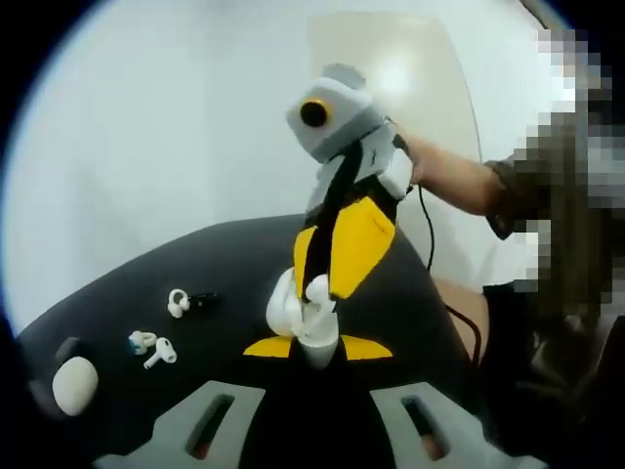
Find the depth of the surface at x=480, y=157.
0.532 m
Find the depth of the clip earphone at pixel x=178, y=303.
0.167 m
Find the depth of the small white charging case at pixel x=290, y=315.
0.102 m
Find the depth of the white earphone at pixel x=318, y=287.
0.101 m
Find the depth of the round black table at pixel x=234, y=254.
0.348 m
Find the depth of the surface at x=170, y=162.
0.550 m
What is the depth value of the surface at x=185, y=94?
0.535 m
